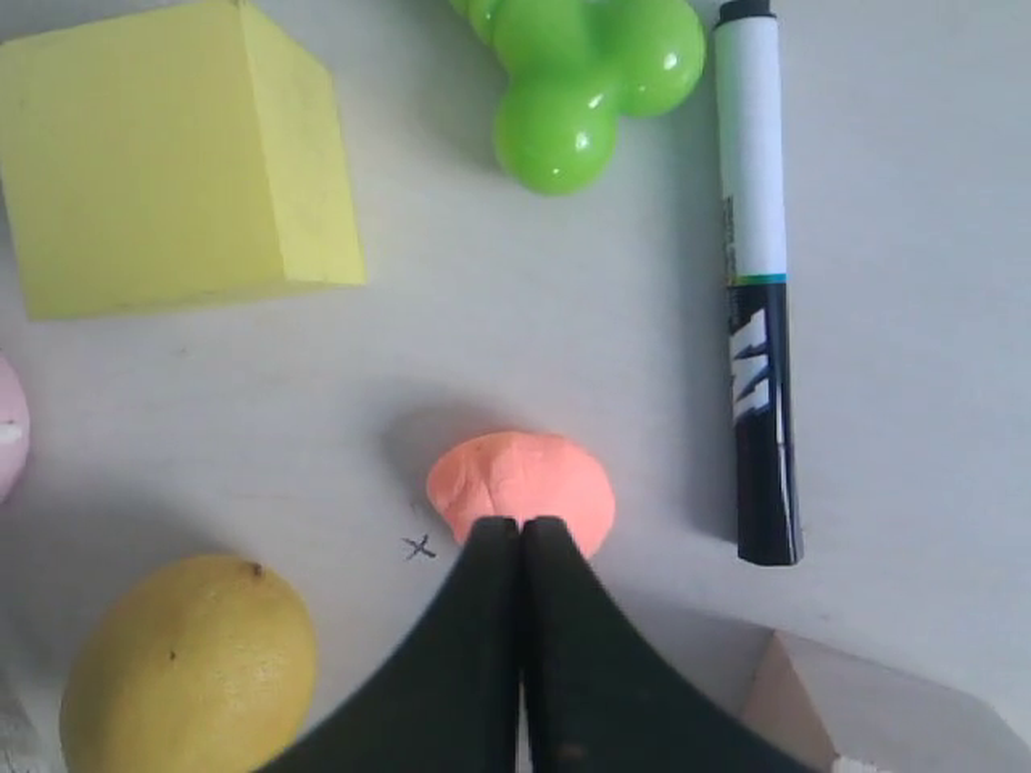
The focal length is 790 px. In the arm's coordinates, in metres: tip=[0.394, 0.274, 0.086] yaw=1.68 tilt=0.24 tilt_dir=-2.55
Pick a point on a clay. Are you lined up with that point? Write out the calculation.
Clay: at (522, 479)
Going straight down, the gripper lands at: (552, 435)
Offset right in the image ~ -0.007 m
Offset up in the image ~ -0.010 m
Image right, in the arm's axes = (cos(yaw), sin(yaw)) = (cos(1.68), sin(1.68)) = (-0.109, 0.994)
Image up, in the arm's axes = (-sin(yaw), cos(yaw)) = (-0.994, -0.109)
Move = offset right * image right + offset up * image up = -0.007 * (-0.109, 0.994) + (-0.010) * (-0.994, -0.109) = (0.011, -0.006) m
New position = tip + move = (0.394, 0.274) + (0.011, -0.006) = (0.405, 0.268) m
Length of the move = sqrt(0.011**2 + (-0.006)**2) = 0.013 m
Lined up (within 0.02 m)? 0.013 < 0.02, so yes
